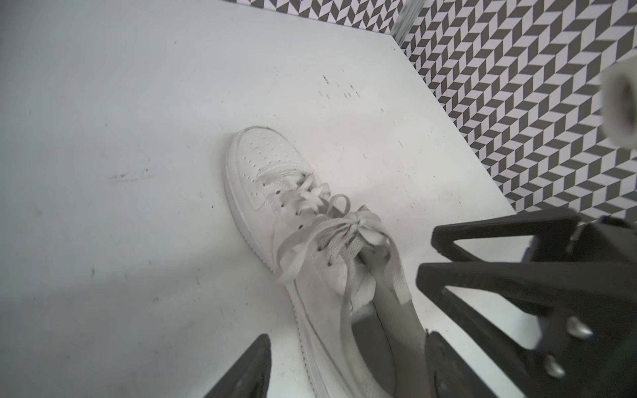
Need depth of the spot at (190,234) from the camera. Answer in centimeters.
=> The spot at (190,234) sits about 20.7 centimeters away.
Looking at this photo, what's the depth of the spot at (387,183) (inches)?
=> Looks like 14.1 inches.
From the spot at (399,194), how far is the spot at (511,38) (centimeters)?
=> roughly 45.1 centimeters
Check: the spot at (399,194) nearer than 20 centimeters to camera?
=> nope
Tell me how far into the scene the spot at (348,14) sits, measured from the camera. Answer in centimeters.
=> I'd estimate 53.2 centimeters.
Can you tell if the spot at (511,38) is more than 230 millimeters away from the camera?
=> yep
